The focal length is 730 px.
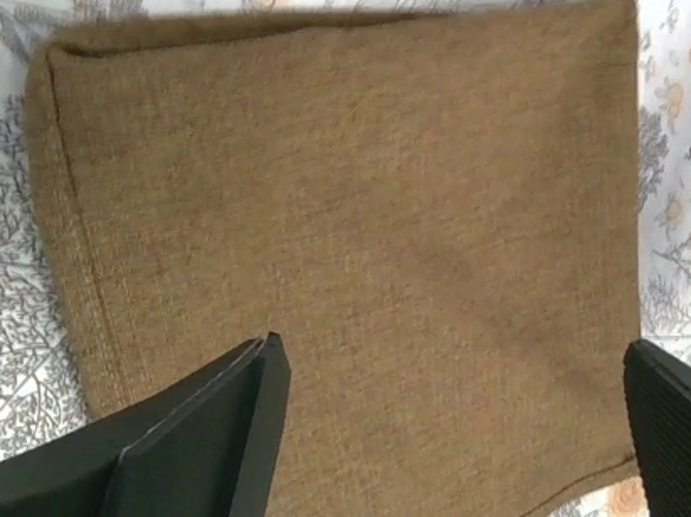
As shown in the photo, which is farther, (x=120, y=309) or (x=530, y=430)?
(x=530, y=430)

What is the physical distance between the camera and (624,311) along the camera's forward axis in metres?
0.33

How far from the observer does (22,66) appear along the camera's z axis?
0.656ft

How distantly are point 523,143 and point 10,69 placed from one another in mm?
179

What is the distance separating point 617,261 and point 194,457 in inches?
10.59

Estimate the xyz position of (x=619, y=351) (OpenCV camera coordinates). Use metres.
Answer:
(0.133, 0.046, 0.337)

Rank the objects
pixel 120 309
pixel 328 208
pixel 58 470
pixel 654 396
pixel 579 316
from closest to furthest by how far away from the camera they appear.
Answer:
pixel 58 470 → pixel 654 396 → pixel 120 309 → pixel 328 208 → pixel 579 316

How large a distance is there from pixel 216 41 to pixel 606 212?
0.621ft

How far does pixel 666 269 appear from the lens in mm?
367

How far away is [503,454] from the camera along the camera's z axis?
330mm

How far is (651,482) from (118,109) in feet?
0.52

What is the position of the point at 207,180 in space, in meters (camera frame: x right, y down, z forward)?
(-0.039, -0.023, 0.218)

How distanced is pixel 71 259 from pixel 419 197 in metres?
0.12

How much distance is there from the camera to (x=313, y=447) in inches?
10.78

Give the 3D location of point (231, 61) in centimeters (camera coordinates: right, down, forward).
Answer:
(-3.2, -5.6, 21.3)

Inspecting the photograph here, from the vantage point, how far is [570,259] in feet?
1.03

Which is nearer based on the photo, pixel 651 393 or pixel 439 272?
pixel 651 393

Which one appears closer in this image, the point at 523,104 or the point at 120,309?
the point at 120,309

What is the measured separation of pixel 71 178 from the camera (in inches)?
7.74

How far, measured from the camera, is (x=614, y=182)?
1.024 ft

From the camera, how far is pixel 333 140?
0.24 m

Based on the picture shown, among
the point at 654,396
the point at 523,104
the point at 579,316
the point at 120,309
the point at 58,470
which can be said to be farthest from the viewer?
the point at 579,316

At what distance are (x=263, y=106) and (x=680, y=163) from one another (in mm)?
236
